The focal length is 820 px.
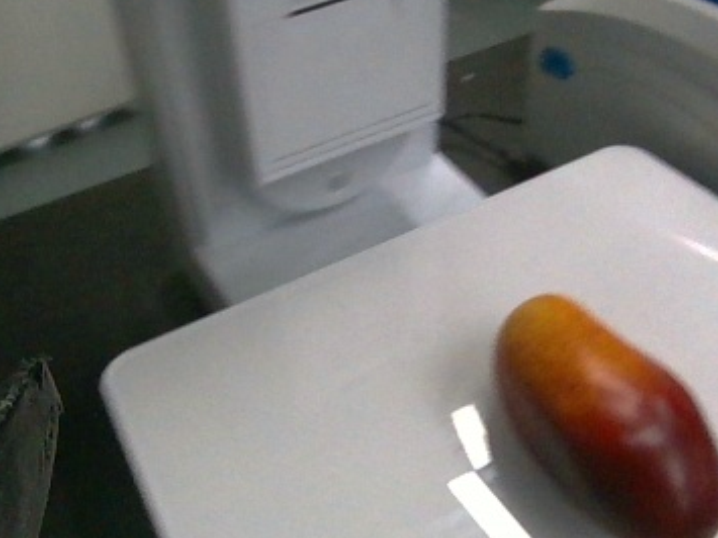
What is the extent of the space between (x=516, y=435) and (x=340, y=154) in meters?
0.191

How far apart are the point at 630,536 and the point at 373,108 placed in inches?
10.14

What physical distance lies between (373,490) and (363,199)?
0.773 feet

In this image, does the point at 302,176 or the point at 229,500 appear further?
the point at 302,176

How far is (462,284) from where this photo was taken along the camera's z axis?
1.431ft

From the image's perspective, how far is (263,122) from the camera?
1.373 ft

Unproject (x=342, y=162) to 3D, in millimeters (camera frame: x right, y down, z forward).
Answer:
(-10, -66, 495)

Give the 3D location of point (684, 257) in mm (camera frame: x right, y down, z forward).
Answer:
(171, -7, 439)

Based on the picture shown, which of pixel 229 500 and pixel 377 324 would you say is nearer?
pixel 229 500

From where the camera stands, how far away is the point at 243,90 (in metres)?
0.402

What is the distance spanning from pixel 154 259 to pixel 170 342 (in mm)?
193

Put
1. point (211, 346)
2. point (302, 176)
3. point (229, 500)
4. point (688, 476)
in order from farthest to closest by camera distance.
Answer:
1. point (302, 176)
2. point (211, 346)
3. point (229, 500)
4. point (688, 476)

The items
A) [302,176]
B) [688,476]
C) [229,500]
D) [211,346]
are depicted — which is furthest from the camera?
[302,176]

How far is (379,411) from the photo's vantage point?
1.239 ft

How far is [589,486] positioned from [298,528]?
0.380 ft

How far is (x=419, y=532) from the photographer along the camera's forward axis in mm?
332

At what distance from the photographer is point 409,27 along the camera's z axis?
1.418 feet

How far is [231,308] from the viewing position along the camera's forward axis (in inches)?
16.93

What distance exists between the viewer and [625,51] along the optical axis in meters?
0.513

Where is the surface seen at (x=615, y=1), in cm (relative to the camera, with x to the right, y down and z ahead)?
(16.4, -17.2, 51.7)

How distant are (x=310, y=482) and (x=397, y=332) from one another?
0.310 ft

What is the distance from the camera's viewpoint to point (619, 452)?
296 mm

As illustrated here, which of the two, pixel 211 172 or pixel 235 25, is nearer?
pixel 235 25
